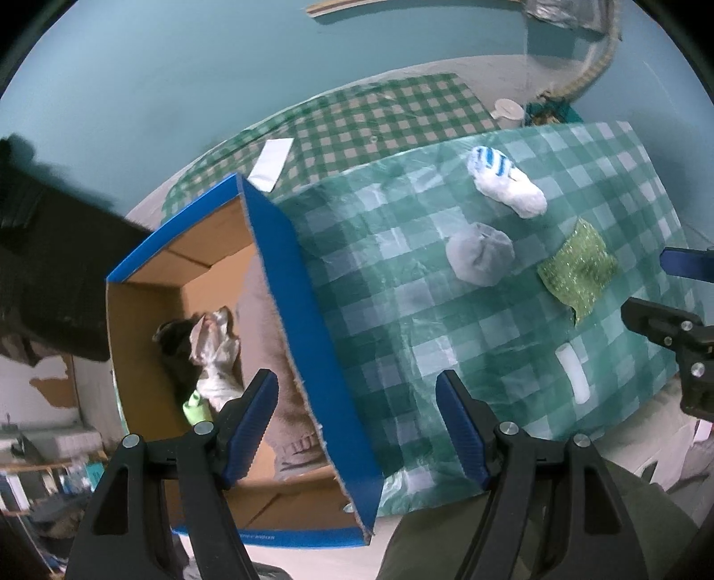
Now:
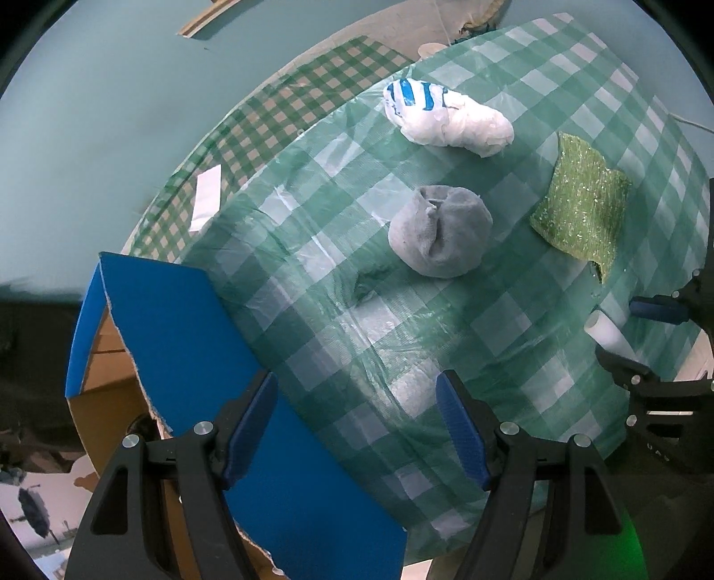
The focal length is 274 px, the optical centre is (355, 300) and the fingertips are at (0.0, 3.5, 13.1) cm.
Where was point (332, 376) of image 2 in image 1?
[373, 328]
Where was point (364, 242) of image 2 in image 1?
[426, 244]
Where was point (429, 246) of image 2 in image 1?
[474, 259]
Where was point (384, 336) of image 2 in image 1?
[420, 311]
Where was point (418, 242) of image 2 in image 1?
[468, 255]
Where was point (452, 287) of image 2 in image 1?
[475, 293]
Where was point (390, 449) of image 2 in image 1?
[397, 396]
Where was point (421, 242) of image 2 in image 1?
[470, 255]
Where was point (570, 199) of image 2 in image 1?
[569, 263]
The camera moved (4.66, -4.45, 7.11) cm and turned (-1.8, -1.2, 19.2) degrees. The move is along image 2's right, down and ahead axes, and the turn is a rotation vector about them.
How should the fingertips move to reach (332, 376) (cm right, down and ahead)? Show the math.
In image 1: (373, 328)
Lens distortion: small
Without the rotation = (373, 328) rotated by (1.8, 1.2, -19.2) degrees = (385, 311)
Disparity in y = 311 − 376 = -65 px
Pixels from centre = 311 − 300 = 11 px
Depth = (focal length × move down − pixels from centre × move ahead) / disparity = (274 × (-4.45) − 11 × 7.11) / (-65) = (-1219.3 − 78.21) / (-65) = -1297.51 / (-65) = 20.0 cm
Right of the camera ≈ -1.7 cm
Down from the camera ≈ 5.7 cm
From the fingertips = (right, down, depth) − fingertips = (-1.7, 5.7, 20.0) − (0.0, 3.5, 13.1) = (-1.7, 2.2, 6.9) cm
Is that point where the fingertips would close? no
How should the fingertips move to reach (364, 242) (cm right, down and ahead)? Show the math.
In image 1: (426, 244)
Lens distortion: small
Without the rotation = (426, 244) rotated by (1.8, 1.2, -19.2) degrees = (409, 213)
Disparity in x = 409 − 364 = 45 px
Pixels from centre = 409 − 355 = 54 px
Depth = (focal length × move right − pixels from centre × move ahead) / disparity = (274 × 4.66 − 54 × 7.11) / 45 = (1276.84 − 383.94) / 45 = 892.9 / 45 = 19.8 cm
Right of the camera = (x − centre x) × depth / focal length = (364 − 355) × 19.8 / 274 = 0.7 cm
Down from the camera = (y − centre y) × depth / focal length = (242 − 300) × 19.8 / 274 = -4.2 cm
From the fingertips = (right, down, depth) − fingertips = (0.7, -4.2, 19.8) − (0.0, 3.5, 13.1) = (0.7, -7.7, 6.7) cm
Is that point where the fingertips would close? no
